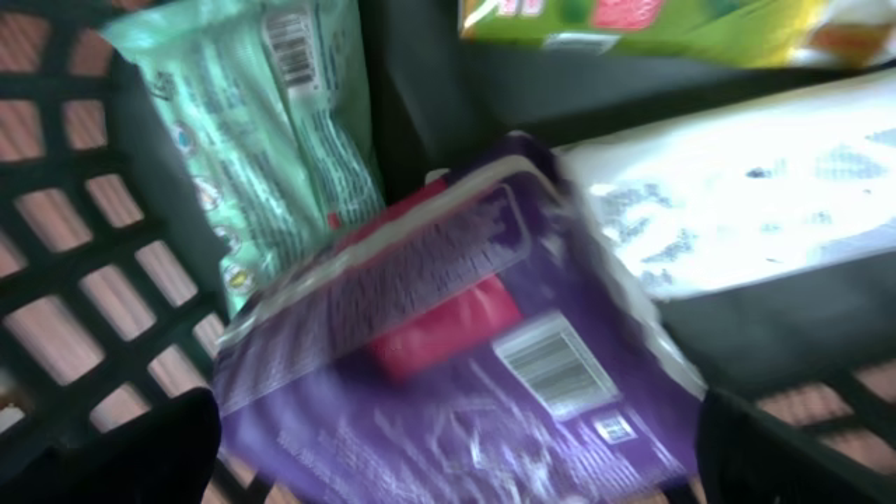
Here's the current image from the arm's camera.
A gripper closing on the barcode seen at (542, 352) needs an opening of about 0.7 in.
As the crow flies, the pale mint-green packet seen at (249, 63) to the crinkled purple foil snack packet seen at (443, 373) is 4.7 in.
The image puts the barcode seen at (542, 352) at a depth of 4.2 in.
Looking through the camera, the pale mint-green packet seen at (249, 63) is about 5.9 in away.
